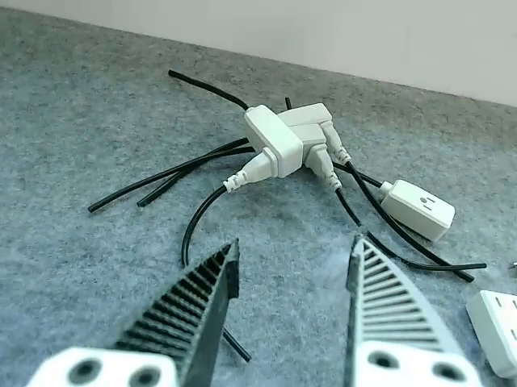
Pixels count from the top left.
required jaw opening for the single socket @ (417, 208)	31 millimetres.
